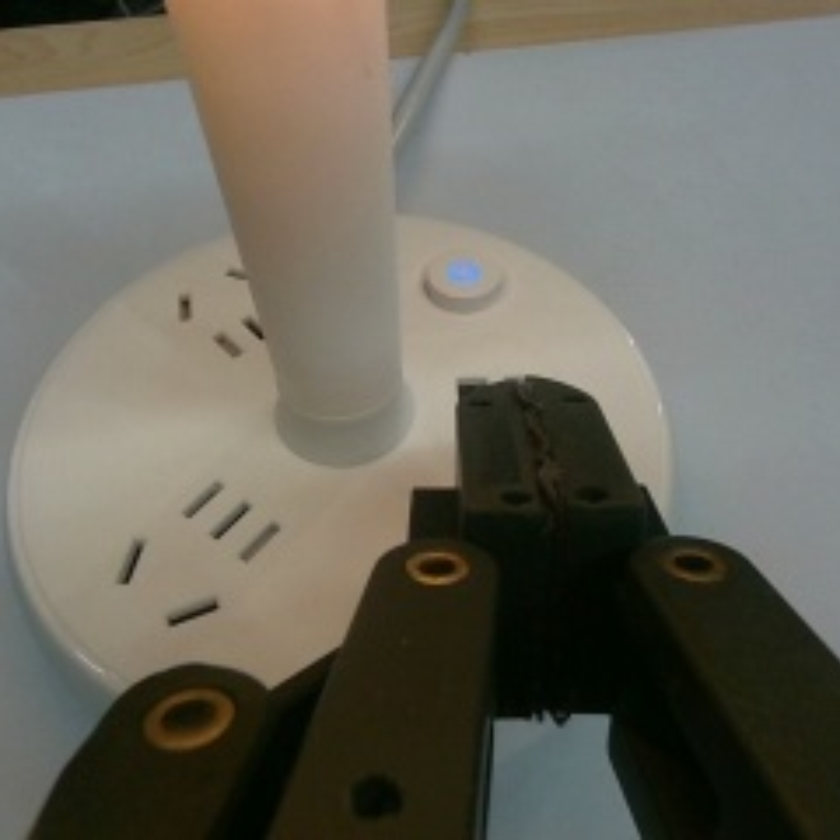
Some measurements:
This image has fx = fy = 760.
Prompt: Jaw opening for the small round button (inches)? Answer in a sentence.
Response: The true width of the small round button is 0.6 inches.

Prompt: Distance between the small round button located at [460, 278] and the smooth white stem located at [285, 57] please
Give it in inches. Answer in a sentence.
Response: In the real scene, the small round button located at [460, 278] and the smooth white stem located at [285, 57] are separated by 3.2 inches, point to point.

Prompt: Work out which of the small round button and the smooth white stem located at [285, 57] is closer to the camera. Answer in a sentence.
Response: Checking the small round button against the smooth white stem located at [285, 57], the one with less depth is the smooth white stem.

